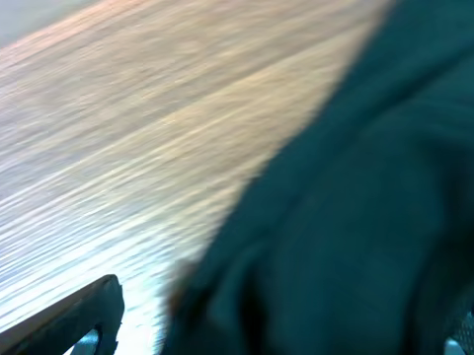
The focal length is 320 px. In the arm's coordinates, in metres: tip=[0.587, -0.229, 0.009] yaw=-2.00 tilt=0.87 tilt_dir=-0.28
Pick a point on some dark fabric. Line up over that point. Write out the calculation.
Dark fabric: at (398, 222)
Where the gripper would land: (275, 294)
Error right in the picture ≈ 0.044 m
Error up in the picture ≈ 0.024 m
Picture right, in the arm's axes = (cos(yaw), sin(yaw)) = (cos(-2.00), sin(-2.00)) = (-0.416, -0.909)
Picture up, in the arm's axes = (-sin(yaw), cos(yaw)) = (0.909, -0.416)
Move = error right × picture right + error up × picture up = 0.044 × (-0.416, -0.909) + 0.024 × (0.909, -0.416) = (0.004, -0.050) m
Goal = tip + move = (0.587, -0.229) + (0.004, -0.050) = (0.591, -0.279) m
Distance to move = √(0.004² + (-0.050)²) = 0.050 m
Lined up already (within 0.02 m)? 0.050 ≥ 0.02, so no
